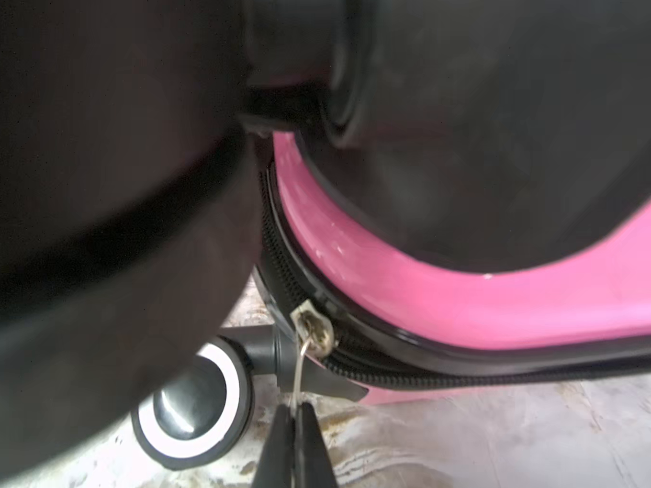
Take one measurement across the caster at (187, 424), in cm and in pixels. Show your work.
Physical span ≈ 6.3 cm
Opposite edges: (151, 457), (248, 369)
Apparent span = √((248 - 151)² + (457 - 369)²) = 131 px
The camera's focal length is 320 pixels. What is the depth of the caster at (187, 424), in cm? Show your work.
Depth = focal length × physical span / apparent span = 320 × 6.3 / 131 = 15.4 cm
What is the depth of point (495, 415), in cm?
19.4
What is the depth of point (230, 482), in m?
0.172
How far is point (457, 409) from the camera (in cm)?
19.5
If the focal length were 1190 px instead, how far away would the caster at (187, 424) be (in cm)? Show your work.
Depth = focal length × physical span / apparent span = 1190 × 6.3 / 131 = 57.2 cm
